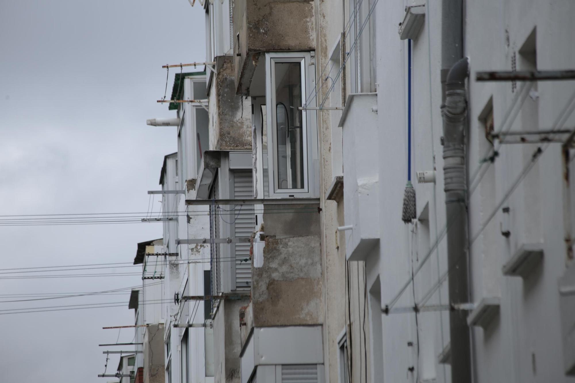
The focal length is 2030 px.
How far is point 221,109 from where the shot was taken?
4144cm

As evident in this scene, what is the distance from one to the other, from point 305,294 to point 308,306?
216 mm

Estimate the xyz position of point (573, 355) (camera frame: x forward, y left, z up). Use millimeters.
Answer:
(10102, -1424, -819)

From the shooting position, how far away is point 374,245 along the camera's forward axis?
2141 cm

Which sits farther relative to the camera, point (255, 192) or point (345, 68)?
point (255, 192)

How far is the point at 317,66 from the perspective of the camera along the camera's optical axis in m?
30.6

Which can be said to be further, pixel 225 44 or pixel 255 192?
pixel 225 44

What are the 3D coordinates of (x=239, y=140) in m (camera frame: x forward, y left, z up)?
(41.69, 0.99, 1.05)

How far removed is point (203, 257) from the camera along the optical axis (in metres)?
56.1

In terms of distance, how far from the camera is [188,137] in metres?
66.2

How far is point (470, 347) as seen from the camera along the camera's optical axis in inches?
538

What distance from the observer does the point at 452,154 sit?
45.1ft

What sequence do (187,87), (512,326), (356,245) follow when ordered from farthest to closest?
(187,87) > (356,245) > (512,326)

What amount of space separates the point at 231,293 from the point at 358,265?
1532cm

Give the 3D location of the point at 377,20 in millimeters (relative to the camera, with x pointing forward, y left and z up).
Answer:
(20672, -913, 1744)

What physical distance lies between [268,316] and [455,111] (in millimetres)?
16923

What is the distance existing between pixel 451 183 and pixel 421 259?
3301 millimetres

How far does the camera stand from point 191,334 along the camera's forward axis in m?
66.2

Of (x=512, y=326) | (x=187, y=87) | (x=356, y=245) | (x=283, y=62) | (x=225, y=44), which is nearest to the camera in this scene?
(x=512, y=326)

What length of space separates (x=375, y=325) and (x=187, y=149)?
43.6m

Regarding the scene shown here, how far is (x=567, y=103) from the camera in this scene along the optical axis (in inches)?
411

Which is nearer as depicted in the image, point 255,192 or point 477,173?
point 477,173

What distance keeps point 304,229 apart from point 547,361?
2002 cm
